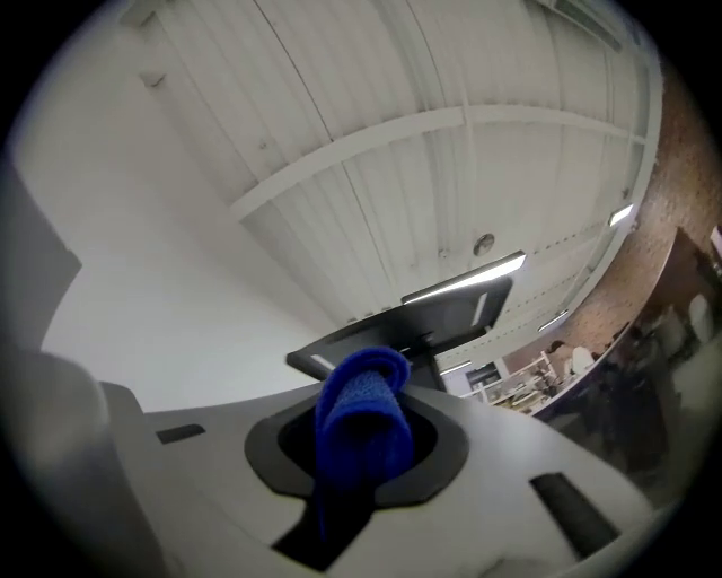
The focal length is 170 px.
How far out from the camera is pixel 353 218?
1.22 m

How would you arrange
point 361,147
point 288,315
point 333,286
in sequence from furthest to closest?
point 333,286 > point 288,315 > point 361,147

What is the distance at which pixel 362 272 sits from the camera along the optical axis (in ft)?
5.40

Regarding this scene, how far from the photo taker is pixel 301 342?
1.19 meters

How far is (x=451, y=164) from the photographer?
0.95m

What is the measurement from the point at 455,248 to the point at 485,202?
513 millimetres

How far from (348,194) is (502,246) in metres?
1.72

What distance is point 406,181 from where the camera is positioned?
40.86 inches

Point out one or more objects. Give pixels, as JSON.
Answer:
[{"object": "folded blue cloth", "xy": [363, 423]}]

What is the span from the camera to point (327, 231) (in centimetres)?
127.6

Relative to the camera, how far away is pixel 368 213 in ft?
3.96

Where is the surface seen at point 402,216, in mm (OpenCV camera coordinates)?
(301, -580, 1245)

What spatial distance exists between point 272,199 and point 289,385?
121.7cm

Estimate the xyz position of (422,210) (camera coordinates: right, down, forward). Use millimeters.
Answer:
(461, -627, 1220)

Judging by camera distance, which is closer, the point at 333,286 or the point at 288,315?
the point at 288,315

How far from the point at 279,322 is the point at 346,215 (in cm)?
88.6

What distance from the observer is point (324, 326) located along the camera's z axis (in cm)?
165.7
